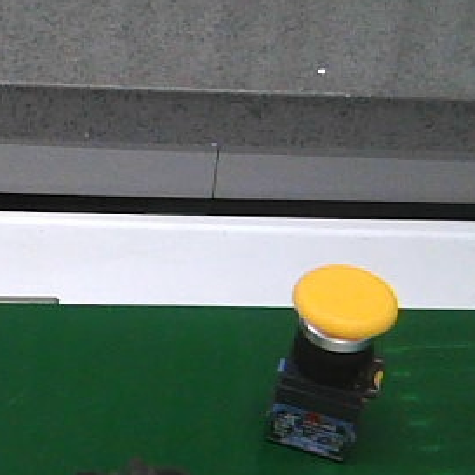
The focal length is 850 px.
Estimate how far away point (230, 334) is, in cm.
41.1
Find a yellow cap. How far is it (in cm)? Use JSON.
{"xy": [341, 300], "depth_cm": 31.1}
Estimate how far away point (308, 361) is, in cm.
32.6
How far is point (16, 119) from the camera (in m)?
0.56
